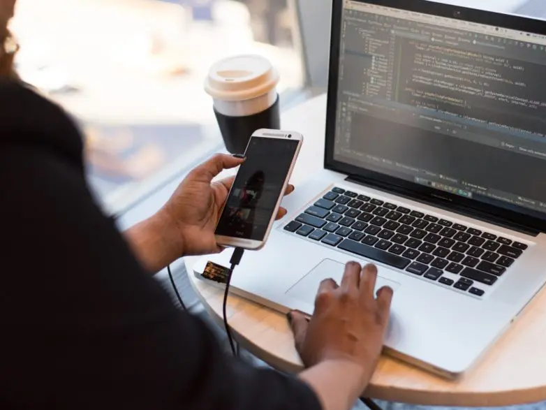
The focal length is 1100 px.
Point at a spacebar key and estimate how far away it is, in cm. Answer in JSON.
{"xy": [374, 253], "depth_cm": 120.6}
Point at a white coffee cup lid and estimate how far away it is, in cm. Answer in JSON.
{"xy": [241, 78], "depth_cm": 141.8}
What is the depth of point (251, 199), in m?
1.226
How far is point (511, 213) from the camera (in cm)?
123.7
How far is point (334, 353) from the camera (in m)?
1.063
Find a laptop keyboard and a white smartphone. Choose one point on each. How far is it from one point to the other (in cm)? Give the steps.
Laptop keyboard: at (408, 239), depth: about 122.2 cm
White smartphone: at (259, 189), depth: about 122.9 cm
Offset in the image plane: about 17.5 cm
Depth offset = 122.9 - 122.2 = 0.7 cm
Straight-line distance = sqrt(offset in the image plane^2 + depth offset^2) = sqrt(17.5^2 + 0.7^2) = 17.5 cm
